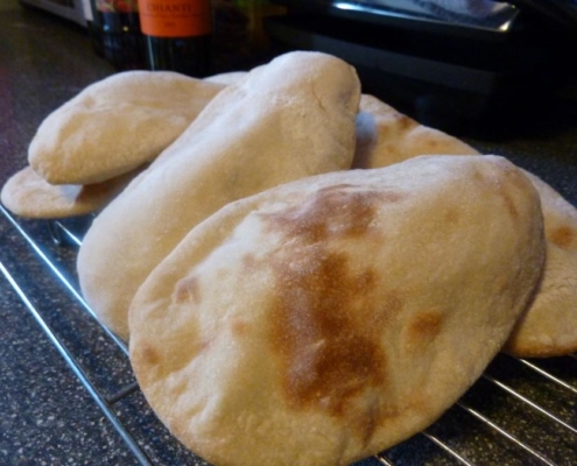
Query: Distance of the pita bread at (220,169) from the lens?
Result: 38.9 cm
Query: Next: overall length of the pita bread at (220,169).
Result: 15.5 cm
